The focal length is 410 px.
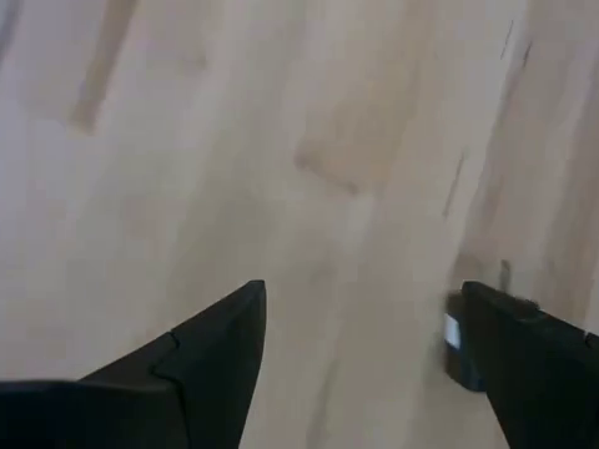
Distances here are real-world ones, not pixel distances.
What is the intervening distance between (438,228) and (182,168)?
13.3 centimetres

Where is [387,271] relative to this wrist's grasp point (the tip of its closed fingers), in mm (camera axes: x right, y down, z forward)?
(27, 6, 96)

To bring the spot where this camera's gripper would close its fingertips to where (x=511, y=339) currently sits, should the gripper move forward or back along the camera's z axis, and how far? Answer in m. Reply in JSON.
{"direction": "back", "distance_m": 0.029}

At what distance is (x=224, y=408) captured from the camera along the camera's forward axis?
0.249ft

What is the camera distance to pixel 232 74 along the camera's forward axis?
0.666 ft

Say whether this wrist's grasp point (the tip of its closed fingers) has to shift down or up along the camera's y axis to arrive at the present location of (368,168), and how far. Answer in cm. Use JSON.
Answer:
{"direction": "up", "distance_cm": 4.7}

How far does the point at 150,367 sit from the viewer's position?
63 mm

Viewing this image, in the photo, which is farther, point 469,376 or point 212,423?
point 469,376

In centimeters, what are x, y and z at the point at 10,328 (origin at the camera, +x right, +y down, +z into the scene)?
(-12.5, 4.5, 18.4)

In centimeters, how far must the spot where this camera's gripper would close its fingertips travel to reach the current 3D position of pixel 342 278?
9.4

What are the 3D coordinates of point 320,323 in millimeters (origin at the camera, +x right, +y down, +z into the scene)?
(10, 49, 199)

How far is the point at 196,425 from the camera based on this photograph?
0.065 meters

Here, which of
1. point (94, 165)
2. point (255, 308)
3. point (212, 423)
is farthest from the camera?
point (94, 165)

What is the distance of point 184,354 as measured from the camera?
6.7 cm

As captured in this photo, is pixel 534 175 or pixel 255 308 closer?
pixel 255 308

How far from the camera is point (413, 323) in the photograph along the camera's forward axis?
20.5cm

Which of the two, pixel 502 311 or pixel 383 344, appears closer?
pixel 502 311

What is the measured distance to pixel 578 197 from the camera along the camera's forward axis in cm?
22.0

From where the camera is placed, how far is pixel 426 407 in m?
0.202

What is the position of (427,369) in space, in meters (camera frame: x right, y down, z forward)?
(0.066, 0.075, 0.204)

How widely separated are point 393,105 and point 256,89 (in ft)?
0.236

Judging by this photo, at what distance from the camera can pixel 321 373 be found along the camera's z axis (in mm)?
198

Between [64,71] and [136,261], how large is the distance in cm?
9.4

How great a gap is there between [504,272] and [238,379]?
17.9cm

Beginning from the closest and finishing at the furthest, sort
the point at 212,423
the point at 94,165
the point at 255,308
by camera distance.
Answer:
the point at 212,423 < the point at 255,308 < the point at 94,165

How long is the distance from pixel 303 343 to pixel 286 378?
18 millimetres

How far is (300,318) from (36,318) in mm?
117
